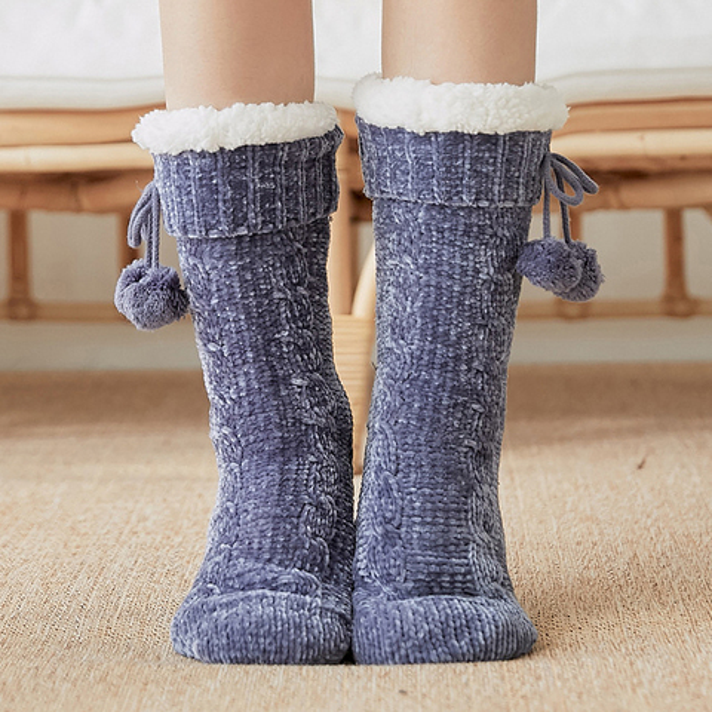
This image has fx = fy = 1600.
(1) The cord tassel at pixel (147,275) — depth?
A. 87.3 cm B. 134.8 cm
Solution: A
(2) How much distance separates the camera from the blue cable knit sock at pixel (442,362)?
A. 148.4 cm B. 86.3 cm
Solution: B
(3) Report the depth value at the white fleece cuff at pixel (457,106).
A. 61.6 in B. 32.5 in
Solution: B
